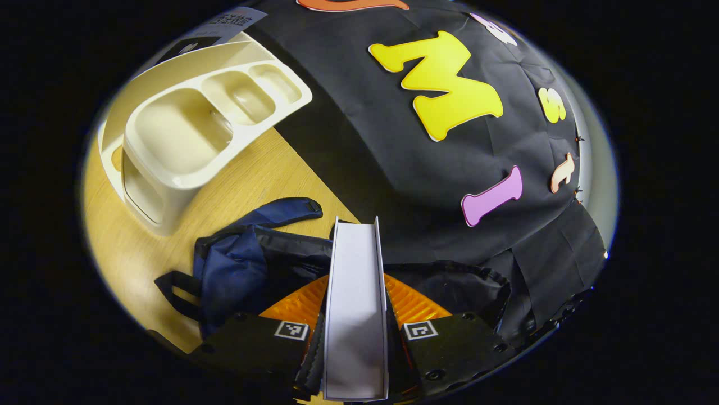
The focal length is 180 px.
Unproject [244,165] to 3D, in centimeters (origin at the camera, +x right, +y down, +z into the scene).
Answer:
(-21.7, -8.6, 27.9)

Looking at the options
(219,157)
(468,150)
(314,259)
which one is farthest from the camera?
(468,150)

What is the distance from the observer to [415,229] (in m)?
0.591

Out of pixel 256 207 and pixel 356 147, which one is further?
pixel 356 147

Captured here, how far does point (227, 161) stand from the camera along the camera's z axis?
0.104m

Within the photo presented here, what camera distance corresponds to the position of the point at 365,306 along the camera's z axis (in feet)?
0.302

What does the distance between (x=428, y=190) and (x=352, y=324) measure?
0.463 metres

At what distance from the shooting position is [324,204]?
47.0cm

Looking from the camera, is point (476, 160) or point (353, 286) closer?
point (353, 286)

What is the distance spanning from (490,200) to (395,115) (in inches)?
16.33

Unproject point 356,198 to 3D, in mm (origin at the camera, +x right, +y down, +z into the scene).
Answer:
(-4, -23, 530)

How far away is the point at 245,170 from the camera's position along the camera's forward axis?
279 mm

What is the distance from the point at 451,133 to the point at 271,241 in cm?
46.5

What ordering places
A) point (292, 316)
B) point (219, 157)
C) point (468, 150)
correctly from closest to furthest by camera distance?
point (292, 316) < point (219, 157) < point (468, 150)

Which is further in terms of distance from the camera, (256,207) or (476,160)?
(476,160)

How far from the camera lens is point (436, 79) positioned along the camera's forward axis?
29.3 cm

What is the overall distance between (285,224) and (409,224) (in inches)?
16.14

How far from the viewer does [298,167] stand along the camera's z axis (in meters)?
0.431

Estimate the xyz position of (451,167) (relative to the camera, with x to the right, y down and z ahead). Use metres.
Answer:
(0.253, -0.114, 0.425)

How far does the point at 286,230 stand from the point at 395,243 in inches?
17.50

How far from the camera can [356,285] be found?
106 millimetres

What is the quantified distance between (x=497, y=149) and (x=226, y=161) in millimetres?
591

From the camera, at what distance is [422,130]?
0.378 meters
